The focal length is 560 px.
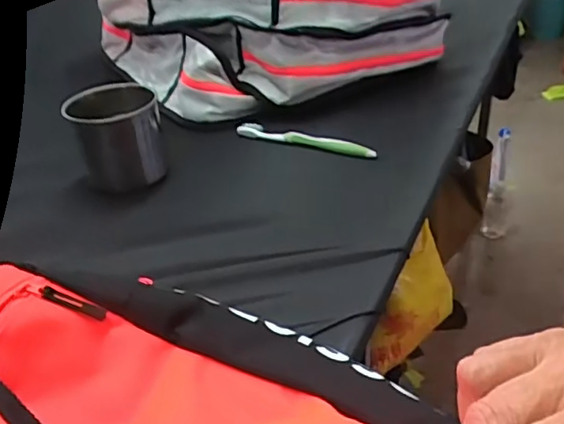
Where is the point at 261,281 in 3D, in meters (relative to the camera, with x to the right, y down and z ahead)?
(-0.018, 0.061, 0.489)

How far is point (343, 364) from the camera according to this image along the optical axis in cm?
38.7

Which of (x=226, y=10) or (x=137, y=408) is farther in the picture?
(x=226, y=10)

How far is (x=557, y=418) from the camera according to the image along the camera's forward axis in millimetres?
191

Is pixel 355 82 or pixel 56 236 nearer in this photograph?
pixel 56 236

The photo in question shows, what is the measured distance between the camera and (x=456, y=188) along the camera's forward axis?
1.08 meters

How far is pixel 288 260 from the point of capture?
506 mm

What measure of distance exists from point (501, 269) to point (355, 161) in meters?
1.12

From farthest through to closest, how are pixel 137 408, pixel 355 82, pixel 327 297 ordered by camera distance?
1. pixel 355 82
2. pixel 327 297
3. pixel 137 408

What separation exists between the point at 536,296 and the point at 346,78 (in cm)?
105.8

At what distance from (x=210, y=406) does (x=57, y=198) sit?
387 mm

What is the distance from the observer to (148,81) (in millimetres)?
896

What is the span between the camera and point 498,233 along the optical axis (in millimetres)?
1754

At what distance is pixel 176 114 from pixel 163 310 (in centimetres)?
41.7

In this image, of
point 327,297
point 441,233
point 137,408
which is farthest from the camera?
point 441,233

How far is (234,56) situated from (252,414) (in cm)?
57.5

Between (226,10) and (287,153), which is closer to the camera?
(287,153)

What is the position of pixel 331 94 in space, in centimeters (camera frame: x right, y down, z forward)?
(6.7, -16.0, 75.7)

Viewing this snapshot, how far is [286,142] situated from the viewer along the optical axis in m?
0.70

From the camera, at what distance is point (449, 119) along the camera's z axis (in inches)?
30.35

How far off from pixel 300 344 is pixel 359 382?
4.9cm

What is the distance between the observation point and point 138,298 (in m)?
0.41

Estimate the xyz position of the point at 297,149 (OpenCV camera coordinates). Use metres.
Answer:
(0.019, -0.078, 0.697)
